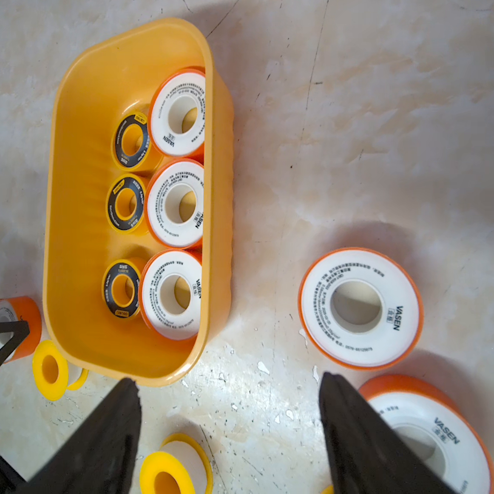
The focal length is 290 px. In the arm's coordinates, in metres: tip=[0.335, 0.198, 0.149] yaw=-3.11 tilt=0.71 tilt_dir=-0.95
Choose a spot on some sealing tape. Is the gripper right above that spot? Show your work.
Sealing tape: pixel (360, 299)
Where the gripper would land: (303, 328)
Gap right in the picture ≈ 0.036 m
Gap up in the picture ≈ 0.017 m
Picture right, in the arm's axes = (cos(yaw), sin(yaw)) = (cos(-3.11), sin(-3.11)) = (-1.000, -0.032)
Picture up, in the arm's axes = (-sin(yaw), cos(yaw)) = (0.032, -1.000)
Move = gap right · picture right + gap up · picture up = 0.036 · (-1.000, -0.032) + 0.017 · (0.032, -1.000) = (-0.035, -0.018) m
Target = tip + move = (0.335, 0.198) + (-0.035, -0.018) = (0.300, 0.180) m
Length of the move = √((-0.035)² + (-0.018)²) = 0.039 m
Lined up (within 0.02 m)? 0.039 ≥ 0.02, so no
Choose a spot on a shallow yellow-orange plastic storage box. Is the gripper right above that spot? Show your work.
Shallow yellow-orange plastic storage box: pixel (113, 78)
Where the gripper would land: (303, 328)
Gap right in the picture ≈ -0.168 m
Gap up in the picture ≈ 0.200 m
Picture right, in the arm's axes = (cos(yaw), sin(yaw)) = (cos(-3.11), sin(-3.11)) = (-1.000, -0.032)
Picture up, in the arm's axes = (-sin(yaw), cos(yaw)) = (0.032, -1.000)
Move = gap right · picture right + gap up · picture up = -0.168 · (-1.000, -0.032) + 0.200 · (0.032, -1.000) = (0.174, -0.195) m
Target = tip + move = (0.335, 0.198) + (0.174, -0.195) = (0.509, 0.003) m
Length of the move = √(0.174² + (-0.195)²) = 0.261 m
Lined up (within 0.02 m)? 0.261 ≥ 0.02, so no
